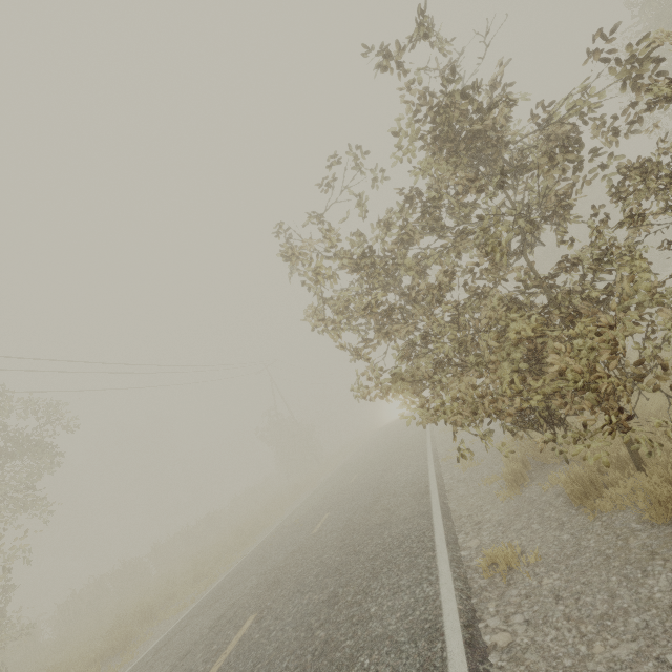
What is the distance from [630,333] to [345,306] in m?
3.40

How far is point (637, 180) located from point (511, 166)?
1.29 m

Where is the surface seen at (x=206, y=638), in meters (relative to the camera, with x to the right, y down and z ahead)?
(-2.37, 5.53, 6.14)

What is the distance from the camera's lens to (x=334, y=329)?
5.30 metres

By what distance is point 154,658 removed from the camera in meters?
6.68

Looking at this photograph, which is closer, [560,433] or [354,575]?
[354,575]

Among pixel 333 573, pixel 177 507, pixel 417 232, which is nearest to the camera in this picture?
pixel 417 232

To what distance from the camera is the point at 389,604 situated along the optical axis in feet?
14.2

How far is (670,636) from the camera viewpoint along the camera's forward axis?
8.13 ft

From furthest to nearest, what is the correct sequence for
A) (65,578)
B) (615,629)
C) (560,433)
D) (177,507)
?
(177,507), (65,578), (560,433), (615,629)

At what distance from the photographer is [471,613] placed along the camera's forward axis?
3.62 metres

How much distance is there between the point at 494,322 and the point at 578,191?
1.81m

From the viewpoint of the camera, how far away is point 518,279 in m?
4.25

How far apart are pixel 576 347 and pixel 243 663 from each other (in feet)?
19.2

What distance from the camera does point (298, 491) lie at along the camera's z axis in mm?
22156

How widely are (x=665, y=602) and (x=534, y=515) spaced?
7.64 feet

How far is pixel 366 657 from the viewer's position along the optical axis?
141 inches

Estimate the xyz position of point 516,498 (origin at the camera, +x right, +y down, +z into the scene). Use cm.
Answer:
(312, 281, 583)

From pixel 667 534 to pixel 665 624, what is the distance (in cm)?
117

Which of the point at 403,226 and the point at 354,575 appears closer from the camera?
the point at 403,226

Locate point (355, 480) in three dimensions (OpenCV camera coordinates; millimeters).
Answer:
(816, 6066, 14117)

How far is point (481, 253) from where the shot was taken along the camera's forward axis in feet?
12.7

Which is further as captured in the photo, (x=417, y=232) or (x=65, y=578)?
(x=65, y=578)
